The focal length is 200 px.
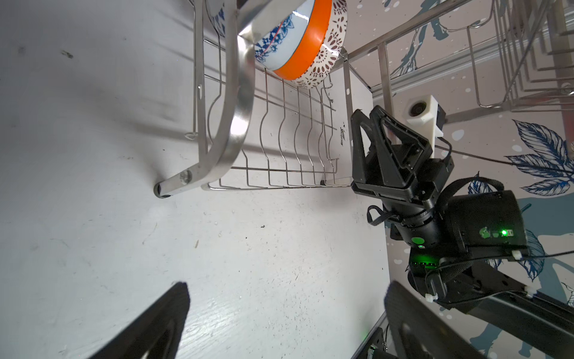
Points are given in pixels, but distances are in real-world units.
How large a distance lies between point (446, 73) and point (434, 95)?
0.236ft

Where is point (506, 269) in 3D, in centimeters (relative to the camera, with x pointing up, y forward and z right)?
(-24.6, 56.2, 61.5)

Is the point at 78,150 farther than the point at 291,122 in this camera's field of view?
No

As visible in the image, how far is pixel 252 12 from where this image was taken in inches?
3.85

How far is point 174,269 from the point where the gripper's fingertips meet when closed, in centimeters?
16.4

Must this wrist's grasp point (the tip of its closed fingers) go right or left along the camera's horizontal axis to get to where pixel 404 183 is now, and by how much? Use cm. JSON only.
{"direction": "right", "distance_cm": 12.2}

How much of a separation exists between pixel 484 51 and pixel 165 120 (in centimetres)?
88.1

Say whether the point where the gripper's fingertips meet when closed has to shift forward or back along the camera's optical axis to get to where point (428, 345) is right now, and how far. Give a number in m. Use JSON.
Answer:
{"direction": "back", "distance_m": 0.027}

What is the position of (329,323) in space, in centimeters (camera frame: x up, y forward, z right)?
(-27.4, 39.9, 8.4)

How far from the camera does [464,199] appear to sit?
245mm

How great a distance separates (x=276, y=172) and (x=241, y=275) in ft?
0.498

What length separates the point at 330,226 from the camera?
0.444 meters

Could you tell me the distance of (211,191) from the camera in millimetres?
245

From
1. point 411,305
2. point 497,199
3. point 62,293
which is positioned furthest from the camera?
point 497,199

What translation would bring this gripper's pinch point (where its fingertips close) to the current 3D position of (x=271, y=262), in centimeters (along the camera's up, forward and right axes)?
(-7.2, 20.9, -2.3)

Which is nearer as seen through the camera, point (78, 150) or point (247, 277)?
point (78, 150)

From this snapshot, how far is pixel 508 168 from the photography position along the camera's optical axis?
57.0 centimetres

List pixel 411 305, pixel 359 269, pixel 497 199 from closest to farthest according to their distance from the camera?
pixel 411 305
pixel 497 199
pixel 359 269

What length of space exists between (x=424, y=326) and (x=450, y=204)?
0.240m

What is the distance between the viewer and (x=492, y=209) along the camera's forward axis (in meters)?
0.223

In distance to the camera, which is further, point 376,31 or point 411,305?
point 376,31

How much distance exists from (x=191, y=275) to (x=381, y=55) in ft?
1.380

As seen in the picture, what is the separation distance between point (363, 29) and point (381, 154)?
1.664ft

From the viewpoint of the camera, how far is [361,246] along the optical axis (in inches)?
21.81

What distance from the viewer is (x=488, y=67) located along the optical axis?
61.3 centimetres

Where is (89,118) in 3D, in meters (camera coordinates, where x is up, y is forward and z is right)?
(0.045, 0.170, -0.166)

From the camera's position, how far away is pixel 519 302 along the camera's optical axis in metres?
0.244
